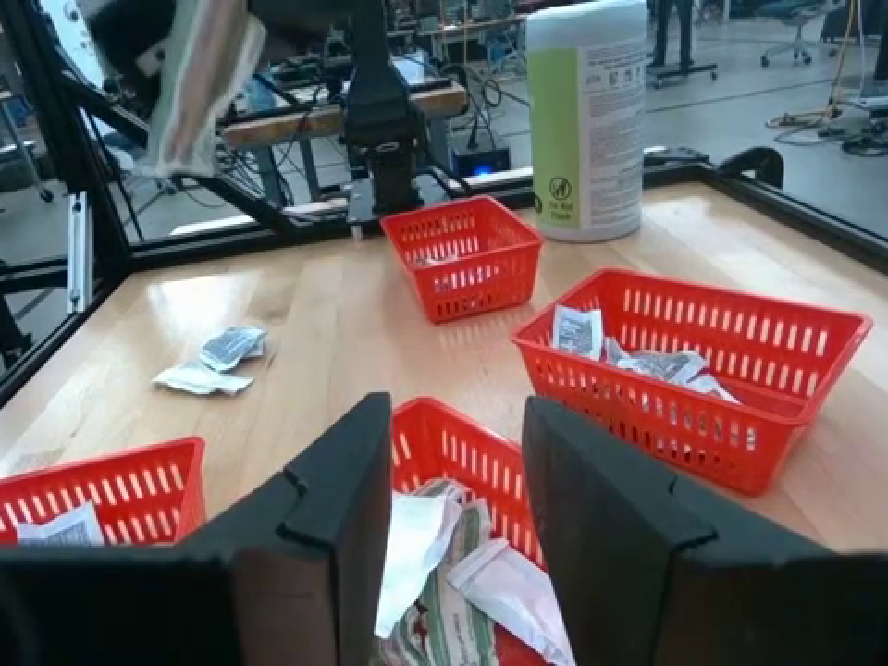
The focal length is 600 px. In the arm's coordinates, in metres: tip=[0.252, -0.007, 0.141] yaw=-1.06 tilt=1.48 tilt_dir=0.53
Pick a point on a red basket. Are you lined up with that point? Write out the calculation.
Red basket: pixel (777, 345)
Spot straight below the gripper: below the picture
Gap right in the picture ≈ 0.189 m
Gap up in the picture ≈ 0.219 m
Picture right, in the arm's axes = (cos(yaw), sin(yaw)) = (cos(-1.06), sin(-1.06)) = (0.489, -0.872)
Picture up, in the arm's axes = (-sin(yaw), cos(yaw)) = (0.872, 0.489)
Move = gap right × picture right + gap up × picture up = 0.189 × (0.489, -0.872) + 0.219 × (0.872, 0.489) = (0.283, -0.058) m
Target = tip + move = (0.252, -0.007) + (0.283, -0.058) = (0.535, -0.065) m
Length of the move = √(0.283² + (-0.058)²) = 0.289 m
Lined up (within 0.02 m)? 0.289 ≥ 0.02, so no
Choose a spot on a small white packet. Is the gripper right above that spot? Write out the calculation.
Small white packet: pixel (74, 528)
Spot straight below the gripper: below the picture
Gap right in the picture ≈ -0.189 m
Gap up in the picture ≈ 0.128 m
Picture right, in the arm's axes = (cos(yaw), sin(yaw)) = (cos(-1.06), sin(-1.06)) = (0.489, -0.872)
Picture up, in the arm's axes = (-sin(yaw), cos(yaw)) = (0.872, 0.489)
Move = gap right × picture right + gap up × picture up = -0.189 × (0.489, -0.872) + 0.128 × (0.872, 0.489) = (0.019, 0.227) m
Target = tip + move = (0.252, -0.007) + (0.019, 0.227) = (0.271, 0.220) m
Length of the move = √(0.019² + 0.227²) = 0.228 m
Lined up (within 0.02 m)? 0.228 ≥ 0.02, so no
